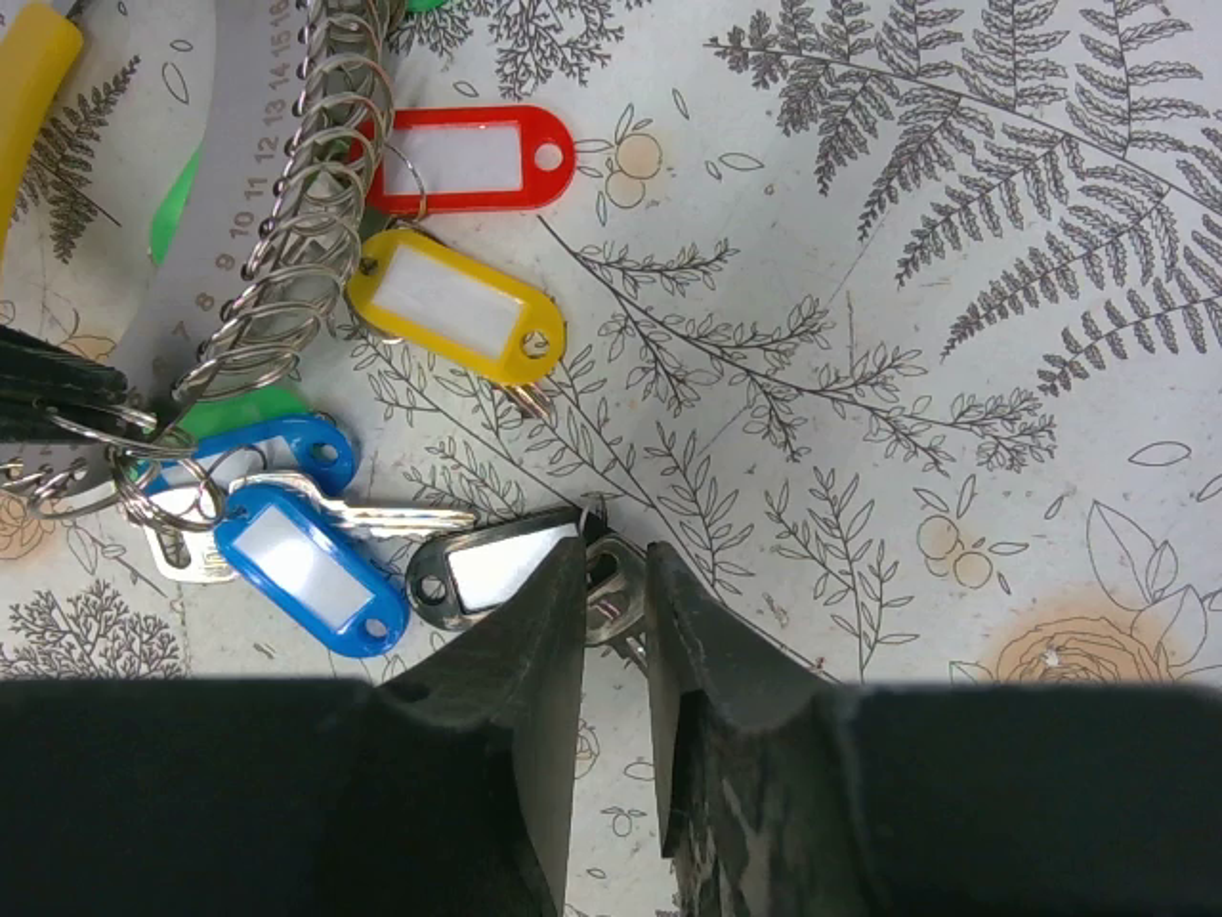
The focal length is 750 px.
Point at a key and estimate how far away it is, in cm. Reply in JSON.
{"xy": [358, 520], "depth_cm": 16.9}
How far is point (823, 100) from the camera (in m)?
0.156
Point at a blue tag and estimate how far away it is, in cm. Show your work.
Position in the image: (273, 539)
Opposite edges: (231, 496), (388, 649)
Size in pixels = √((388 − 231)² + (649 − 496)²) = 219 px
Physical size ≈ 4.8 cm
Depth = focal length × physical size ÷ size in pixels = 750 × 4.8 ÷ 219 = 16.4 cm
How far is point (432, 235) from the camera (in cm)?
16.4
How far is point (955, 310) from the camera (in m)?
0.158
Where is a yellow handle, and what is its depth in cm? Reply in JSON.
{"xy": [41, 46], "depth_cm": 15.7}
